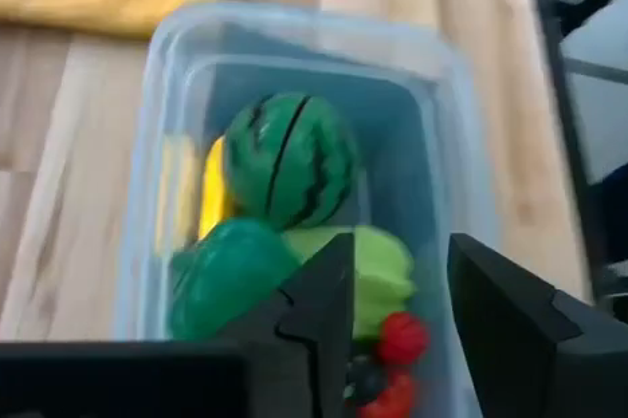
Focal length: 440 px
The real width of the striped watermelon is roughly 0.055 meters.
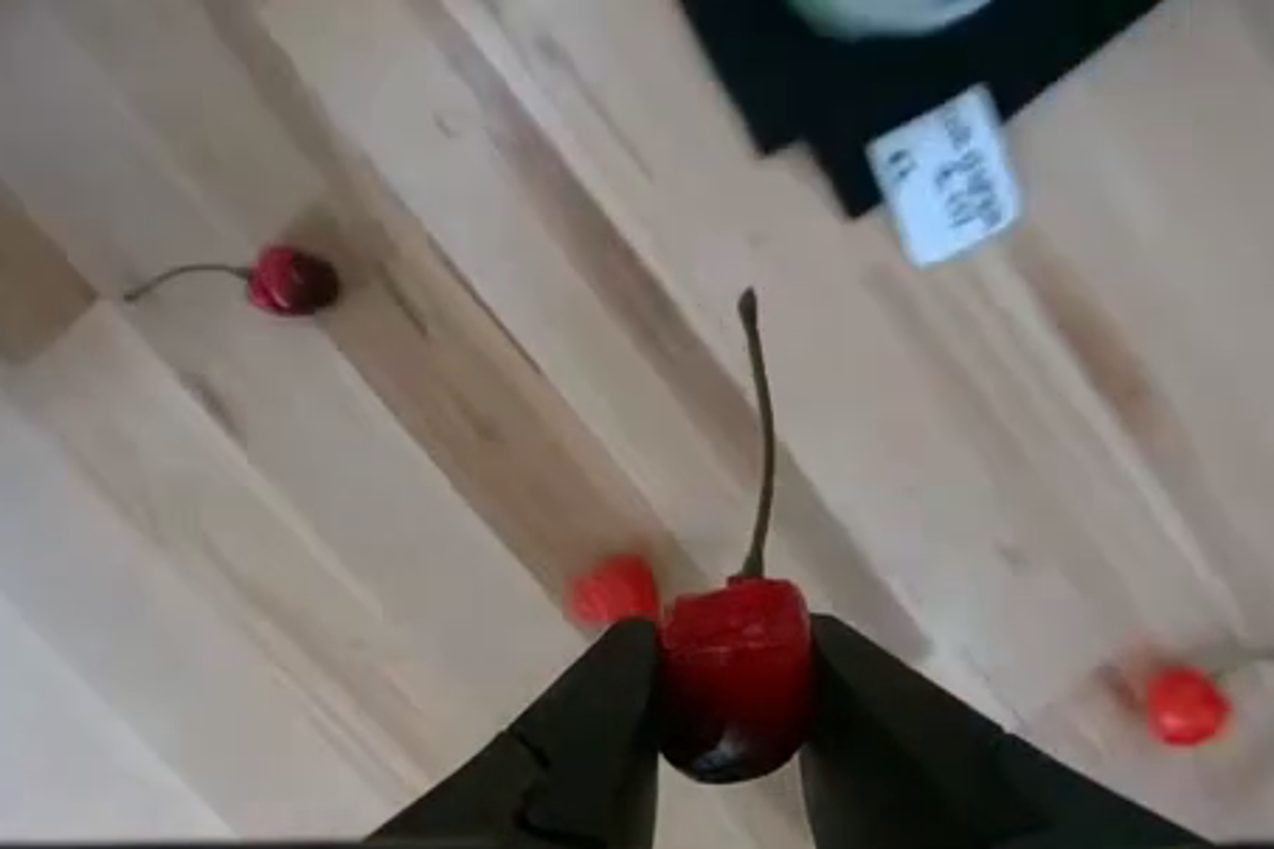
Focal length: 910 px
The real width of the red cherry seen at [1188, 704] is roughly 0.026 meters.
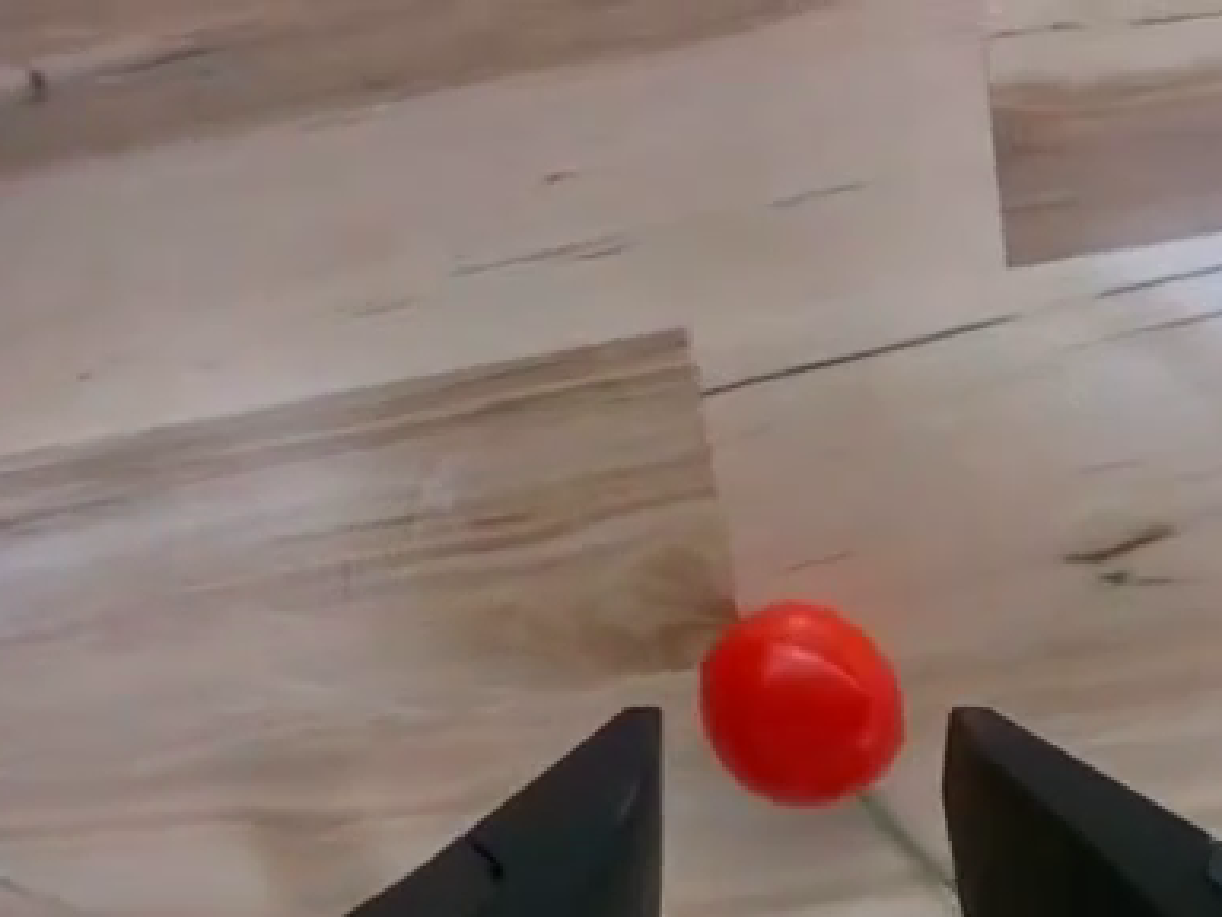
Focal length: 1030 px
The real width of the small red produce ball is roughly 0.023 meters.
